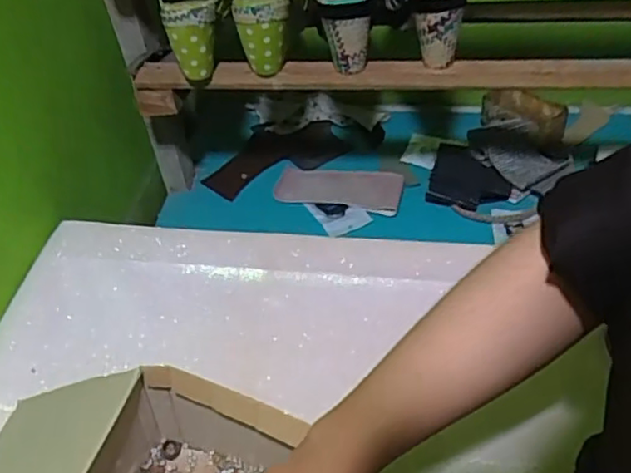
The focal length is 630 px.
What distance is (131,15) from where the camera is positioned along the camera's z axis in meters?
0.763

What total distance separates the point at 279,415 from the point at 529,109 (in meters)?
0.755

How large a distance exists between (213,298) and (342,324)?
0.443 feet

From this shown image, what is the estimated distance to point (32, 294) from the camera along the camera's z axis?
2.148ft

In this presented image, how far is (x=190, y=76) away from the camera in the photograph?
2.394ft

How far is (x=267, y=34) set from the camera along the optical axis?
68.2 centimetres

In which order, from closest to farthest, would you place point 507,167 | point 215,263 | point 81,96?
point 215,263, point 81,96, point 507,167

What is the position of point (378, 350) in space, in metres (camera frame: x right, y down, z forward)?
(0.061, 0.110, 0.608)

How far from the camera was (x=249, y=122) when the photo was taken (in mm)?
1095

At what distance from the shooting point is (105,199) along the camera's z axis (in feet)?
2.895

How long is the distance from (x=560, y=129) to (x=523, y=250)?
26.07 inches

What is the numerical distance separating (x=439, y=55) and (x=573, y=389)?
1.224ft

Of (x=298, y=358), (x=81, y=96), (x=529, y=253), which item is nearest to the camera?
(x=529, y=253)

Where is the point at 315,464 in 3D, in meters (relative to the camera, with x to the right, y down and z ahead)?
(0.000, 0.140, 0.386)

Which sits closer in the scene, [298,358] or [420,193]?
[298,358]

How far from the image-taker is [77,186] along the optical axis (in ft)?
2.703

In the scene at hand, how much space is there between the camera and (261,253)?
67.9 centimetres

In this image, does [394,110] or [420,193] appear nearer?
[420,193]

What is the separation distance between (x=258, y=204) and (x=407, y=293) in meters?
0.366

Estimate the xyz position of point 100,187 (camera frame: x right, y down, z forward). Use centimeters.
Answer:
(-30.3, -6.9, 88.1)

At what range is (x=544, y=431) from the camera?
0.542 m

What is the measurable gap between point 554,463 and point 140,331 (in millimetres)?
398

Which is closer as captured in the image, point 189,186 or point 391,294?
point 391,294
